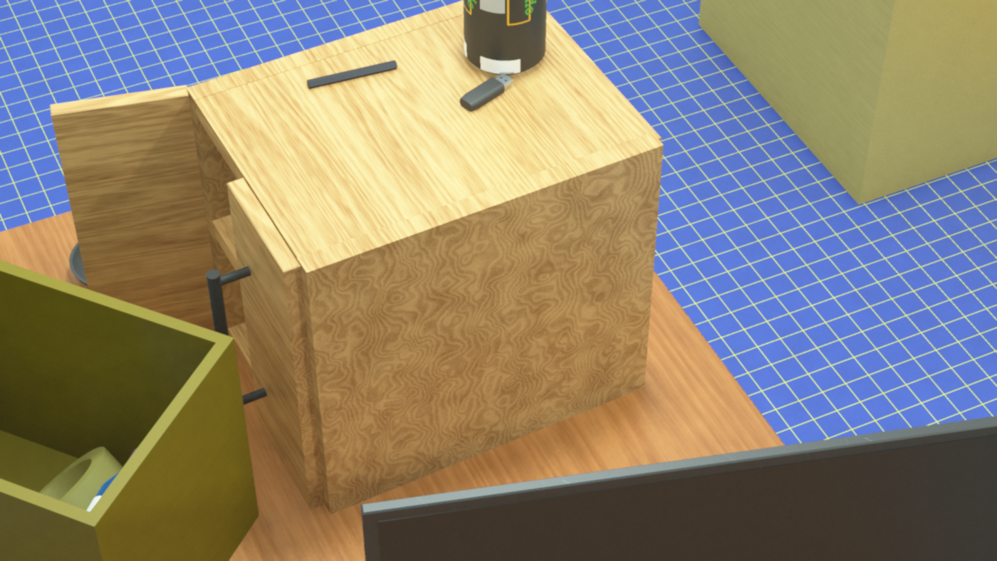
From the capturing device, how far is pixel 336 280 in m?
1.458

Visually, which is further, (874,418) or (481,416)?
(874,418)

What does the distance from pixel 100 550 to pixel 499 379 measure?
1.313ft

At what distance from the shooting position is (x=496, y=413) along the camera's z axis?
1661 millimetres

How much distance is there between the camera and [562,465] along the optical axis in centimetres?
167.8

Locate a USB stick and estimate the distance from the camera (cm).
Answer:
[485,92], 157.1 cm

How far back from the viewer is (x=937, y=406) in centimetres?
288.2

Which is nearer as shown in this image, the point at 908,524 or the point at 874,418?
the point at 908,524

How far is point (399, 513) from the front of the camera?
1.128m

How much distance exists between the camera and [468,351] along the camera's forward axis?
1589 mm

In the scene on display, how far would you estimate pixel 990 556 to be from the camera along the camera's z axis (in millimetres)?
1268

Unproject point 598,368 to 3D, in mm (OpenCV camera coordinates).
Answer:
(88, 77, 1691)

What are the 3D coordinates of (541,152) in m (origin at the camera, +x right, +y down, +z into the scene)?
(0.034, -0.102, 1.533)

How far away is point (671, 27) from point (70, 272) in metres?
1.898

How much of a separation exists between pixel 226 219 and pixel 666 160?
5.551 ft

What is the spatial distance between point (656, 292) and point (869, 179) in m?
1.420

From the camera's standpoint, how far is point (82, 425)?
1.642m

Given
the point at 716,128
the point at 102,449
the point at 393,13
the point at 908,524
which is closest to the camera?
the point at 908,524
